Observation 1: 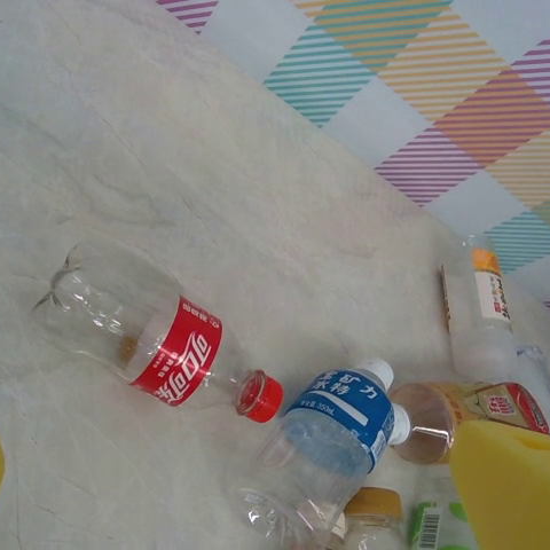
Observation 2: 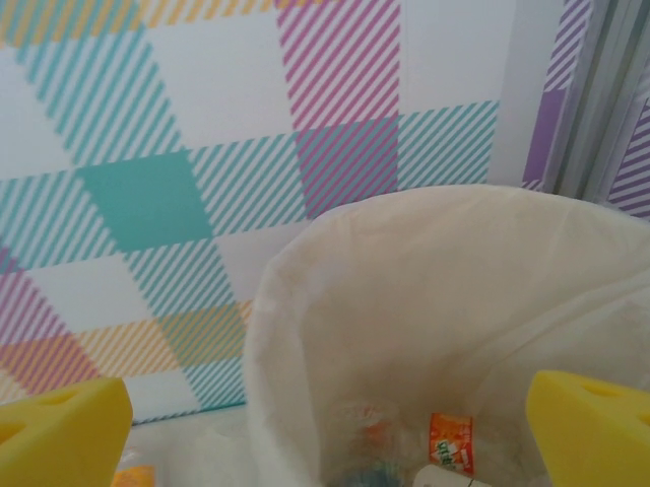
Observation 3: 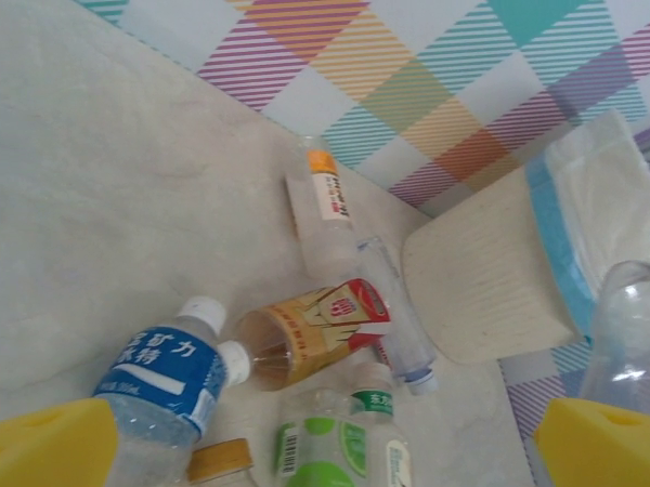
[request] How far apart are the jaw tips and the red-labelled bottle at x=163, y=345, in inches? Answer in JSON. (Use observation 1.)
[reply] {"value_in": 6.1}
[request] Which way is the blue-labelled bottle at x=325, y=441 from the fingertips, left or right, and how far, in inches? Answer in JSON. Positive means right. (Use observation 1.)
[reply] {"right_in": 2.6}
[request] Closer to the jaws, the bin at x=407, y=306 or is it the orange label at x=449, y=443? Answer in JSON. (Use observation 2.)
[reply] {"value": "bin"}
